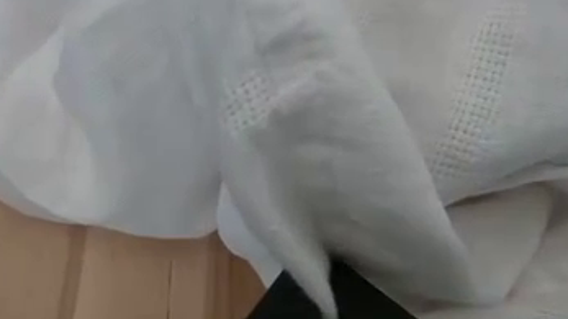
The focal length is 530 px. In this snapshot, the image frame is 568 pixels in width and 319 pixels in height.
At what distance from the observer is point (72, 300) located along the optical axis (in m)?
0.19

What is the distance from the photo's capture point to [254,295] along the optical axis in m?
0.20

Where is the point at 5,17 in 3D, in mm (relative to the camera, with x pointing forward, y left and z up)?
(195, 103, 52)

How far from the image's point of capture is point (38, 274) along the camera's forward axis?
0.19 meters

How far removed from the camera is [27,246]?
0.19 metres

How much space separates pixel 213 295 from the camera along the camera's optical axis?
19.5cm

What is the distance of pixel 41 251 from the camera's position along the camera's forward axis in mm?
191

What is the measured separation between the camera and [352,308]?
0.267ft

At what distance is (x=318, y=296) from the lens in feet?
0.28

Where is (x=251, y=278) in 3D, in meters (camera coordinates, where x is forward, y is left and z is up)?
(0.199, 0.013, -0.046)

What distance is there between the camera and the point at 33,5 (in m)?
0.20

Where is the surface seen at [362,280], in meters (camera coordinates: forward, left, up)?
(0.094, -0.014, -0.022)
